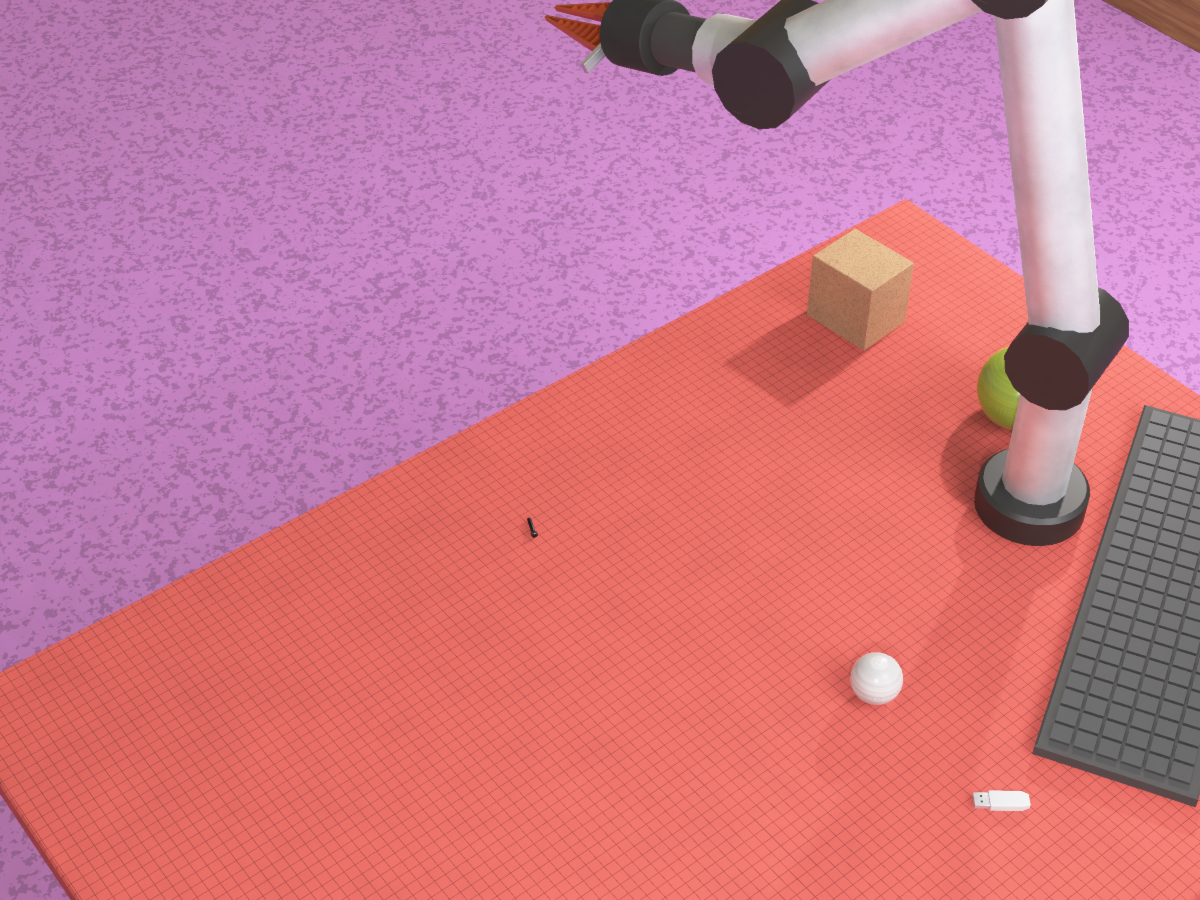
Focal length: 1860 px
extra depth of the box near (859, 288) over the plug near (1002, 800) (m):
0.3
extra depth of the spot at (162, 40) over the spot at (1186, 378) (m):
0.7
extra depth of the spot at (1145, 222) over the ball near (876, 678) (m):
1.5
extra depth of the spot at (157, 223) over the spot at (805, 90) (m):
1.6
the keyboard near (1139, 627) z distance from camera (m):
1.6
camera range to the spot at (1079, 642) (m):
1.6
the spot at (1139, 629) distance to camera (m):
1.6
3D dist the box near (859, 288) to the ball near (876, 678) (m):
0.5
